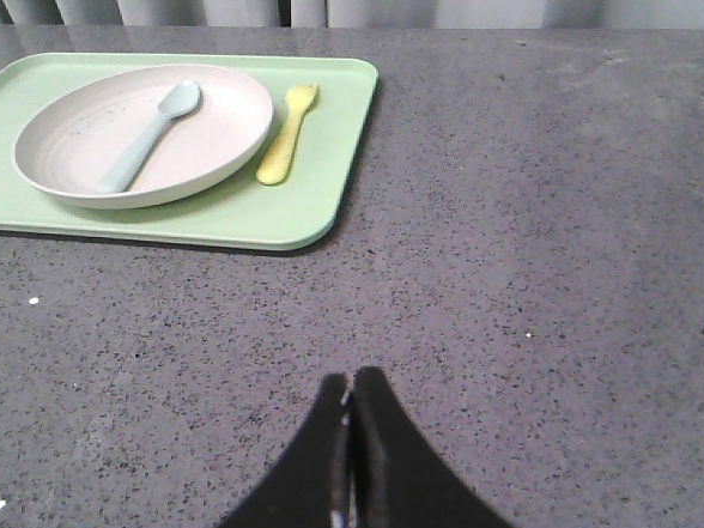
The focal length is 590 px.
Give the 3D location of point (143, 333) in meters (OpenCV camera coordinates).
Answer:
(-0.120, 0.040, 0.341)

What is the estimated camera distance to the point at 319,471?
3.10 inches

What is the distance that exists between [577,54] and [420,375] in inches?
15.97

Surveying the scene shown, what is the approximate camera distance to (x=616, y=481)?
263 millimetres

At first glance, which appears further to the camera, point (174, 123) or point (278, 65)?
point (278, 65)

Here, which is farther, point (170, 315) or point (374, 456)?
point (170, 315)

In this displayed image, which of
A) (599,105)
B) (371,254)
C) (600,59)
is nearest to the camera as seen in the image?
(371,254)

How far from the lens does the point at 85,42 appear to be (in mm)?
653

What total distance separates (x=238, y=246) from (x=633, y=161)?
29.2 cm

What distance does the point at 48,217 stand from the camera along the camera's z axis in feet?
1.379

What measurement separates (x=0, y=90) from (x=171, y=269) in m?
0.345

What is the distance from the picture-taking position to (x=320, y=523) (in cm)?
6.6

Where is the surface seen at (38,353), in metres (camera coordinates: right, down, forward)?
(-0.176, 0.050, 0.334)

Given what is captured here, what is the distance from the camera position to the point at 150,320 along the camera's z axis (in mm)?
348

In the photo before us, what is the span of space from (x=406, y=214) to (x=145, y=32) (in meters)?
0.440

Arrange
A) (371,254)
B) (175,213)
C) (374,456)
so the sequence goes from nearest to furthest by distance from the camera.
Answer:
(374,456) → (371,254) → (175,213)

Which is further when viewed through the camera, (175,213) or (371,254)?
(175,213)

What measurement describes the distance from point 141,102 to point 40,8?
1.061 feet

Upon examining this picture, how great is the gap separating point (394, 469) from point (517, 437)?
221 millimetres

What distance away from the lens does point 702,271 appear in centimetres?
35.1

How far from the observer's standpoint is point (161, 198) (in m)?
0.402

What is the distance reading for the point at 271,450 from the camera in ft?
0.928

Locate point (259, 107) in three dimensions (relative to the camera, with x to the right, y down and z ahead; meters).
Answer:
(-0.077, -0.130, 0.486)
